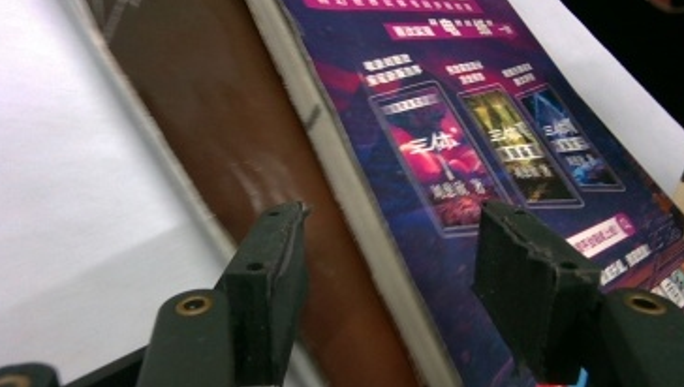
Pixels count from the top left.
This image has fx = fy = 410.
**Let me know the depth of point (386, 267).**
roughly 12.4 centimetres

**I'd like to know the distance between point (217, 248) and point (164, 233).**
roughly 1.5 centimetres

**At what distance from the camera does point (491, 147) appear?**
roughly 17.0 centimetres

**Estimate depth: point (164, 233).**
roughly 11.5 centimetres

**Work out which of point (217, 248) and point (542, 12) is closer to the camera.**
point (217, 248)

